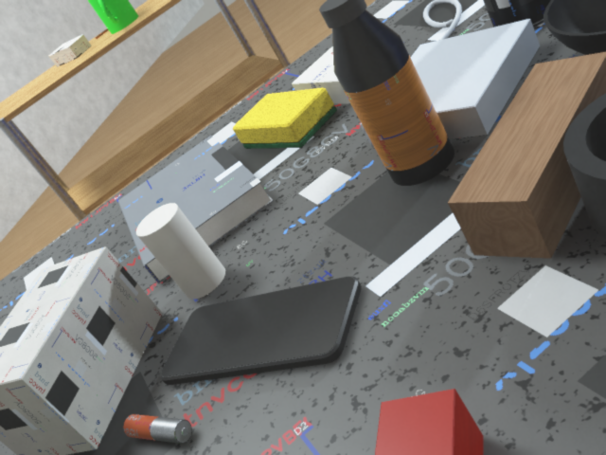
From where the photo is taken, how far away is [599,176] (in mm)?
348

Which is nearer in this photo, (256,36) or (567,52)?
(567,52)

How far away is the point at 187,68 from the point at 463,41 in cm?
366.4

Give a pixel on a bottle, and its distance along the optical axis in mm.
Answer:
(386, 93), 480 mm

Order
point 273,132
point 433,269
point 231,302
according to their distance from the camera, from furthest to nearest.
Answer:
point 273,132, point 231,302, point 433,269

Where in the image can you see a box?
(71, 354)

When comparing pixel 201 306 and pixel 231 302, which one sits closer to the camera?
pixel 231 302

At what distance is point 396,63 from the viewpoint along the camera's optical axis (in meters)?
0.47

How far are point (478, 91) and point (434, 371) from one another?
0.803 feet

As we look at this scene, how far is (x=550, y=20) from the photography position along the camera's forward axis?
0.53 m

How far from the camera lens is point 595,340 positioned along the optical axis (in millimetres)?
334

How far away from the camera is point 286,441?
38.5 centimetres

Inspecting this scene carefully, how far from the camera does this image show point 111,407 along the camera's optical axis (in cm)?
48.7

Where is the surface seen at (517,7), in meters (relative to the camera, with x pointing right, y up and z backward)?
(0.189, 0.194, -0.612)

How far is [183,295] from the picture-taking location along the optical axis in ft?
1.87

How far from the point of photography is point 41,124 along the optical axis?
3710mm

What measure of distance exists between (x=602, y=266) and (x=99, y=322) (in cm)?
33.5

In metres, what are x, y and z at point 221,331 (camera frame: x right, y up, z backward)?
(-0.057, -0.072, -0.486)

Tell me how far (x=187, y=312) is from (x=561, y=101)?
0.31 metres
